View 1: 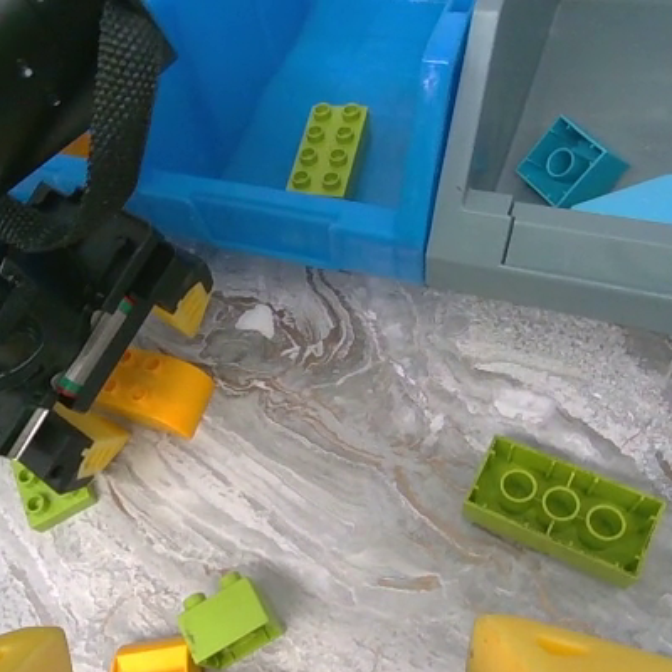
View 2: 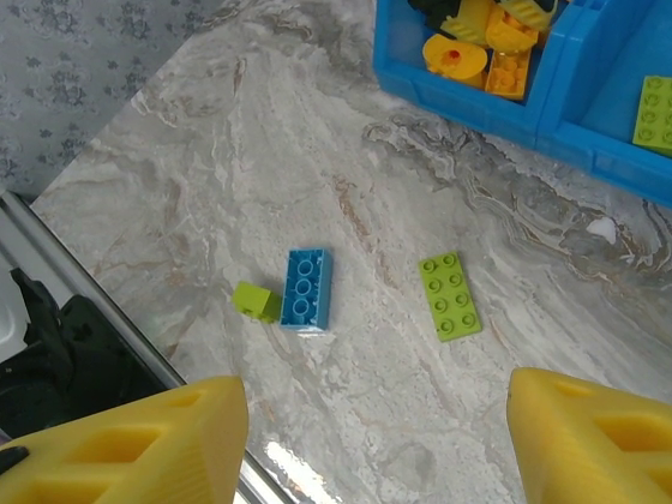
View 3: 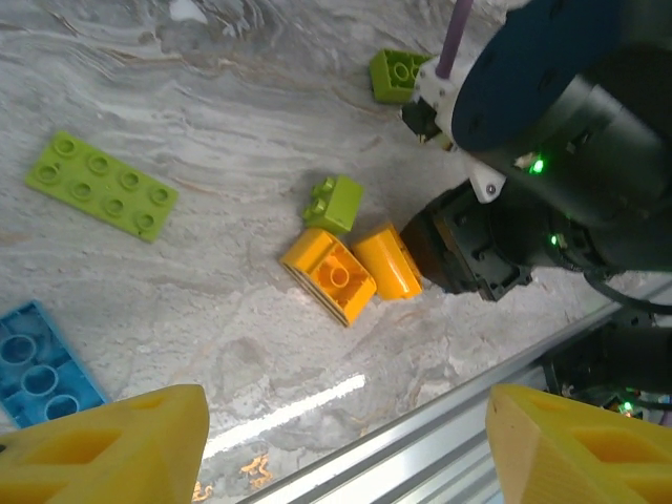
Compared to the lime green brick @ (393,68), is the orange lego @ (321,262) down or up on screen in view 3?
down
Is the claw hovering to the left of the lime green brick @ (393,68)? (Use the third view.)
yes
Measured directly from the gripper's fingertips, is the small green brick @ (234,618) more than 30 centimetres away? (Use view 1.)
no
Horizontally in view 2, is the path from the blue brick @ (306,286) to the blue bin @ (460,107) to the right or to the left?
right
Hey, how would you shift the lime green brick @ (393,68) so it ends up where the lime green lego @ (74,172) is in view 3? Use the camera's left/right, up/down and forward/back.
17.1 centimetres to the left, 9.7 centimetres down and 10.1 centimetres back
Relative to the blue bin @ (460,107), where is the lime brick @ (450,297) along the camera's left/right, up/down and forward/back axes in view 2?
1.3 centimetres to the left, 14.8 centimetres down and 2.9 centimetres back
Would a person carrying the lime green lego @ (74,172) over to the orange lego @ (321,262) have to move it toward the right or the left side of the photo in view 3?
right
